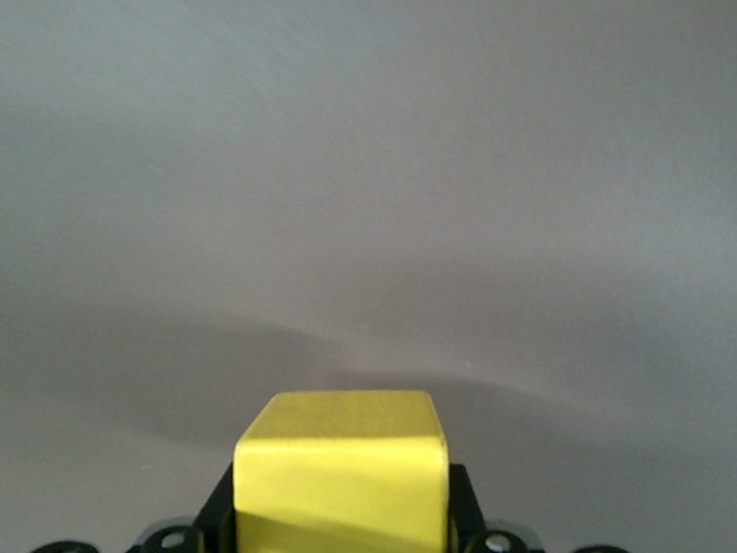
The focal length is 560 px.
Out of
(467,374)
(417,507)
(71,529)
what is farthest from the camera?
(71,529)

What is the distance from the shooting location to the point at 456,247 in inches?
8.50

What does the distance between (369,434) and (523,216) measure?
0.382ft

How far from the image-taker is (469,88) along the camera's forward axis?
0.205 meters

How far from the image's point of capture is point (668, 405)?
0.222m

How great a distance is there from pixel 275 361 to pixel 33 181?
0.117 metres

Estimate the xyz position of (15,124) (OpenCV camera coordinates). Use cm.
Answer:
(-13.5, -5.8, 21.7)

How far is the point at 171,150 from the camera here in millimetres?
215

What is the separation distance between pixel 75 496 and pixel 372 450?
0.603 ft

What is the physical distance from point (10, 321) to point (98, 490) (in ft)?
0.267

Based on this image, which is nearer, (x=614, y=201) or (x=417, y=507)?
(x=417, y=507)

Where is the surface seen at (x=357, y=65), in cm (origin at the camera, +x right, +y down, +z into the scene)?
(-0.4, -7.7, 20.6)

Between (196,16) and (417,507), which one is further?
(196,16)

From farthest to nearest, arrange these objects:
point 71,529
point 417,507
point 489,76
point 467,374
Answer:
point 71,529, point 467,374, point 489,76, point 417,507

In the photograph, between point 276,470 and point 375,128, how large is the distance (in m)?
0.132

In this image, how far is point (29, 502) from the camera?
246mm

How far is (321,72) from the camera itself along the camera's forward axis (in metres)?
0.207

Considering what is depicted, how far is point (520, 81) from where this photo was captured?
0.668 feet

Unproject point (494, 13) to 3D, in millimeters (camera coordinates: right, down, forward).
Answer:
(46, -95, 200)

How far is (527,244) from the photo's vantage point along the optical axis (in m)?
0.214

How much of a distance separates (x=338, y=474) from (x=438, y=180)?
0.403 ft

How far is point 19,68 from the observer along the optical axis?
0.700ft

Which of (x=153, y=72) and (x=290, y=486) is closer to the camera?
(x=290, y=486)
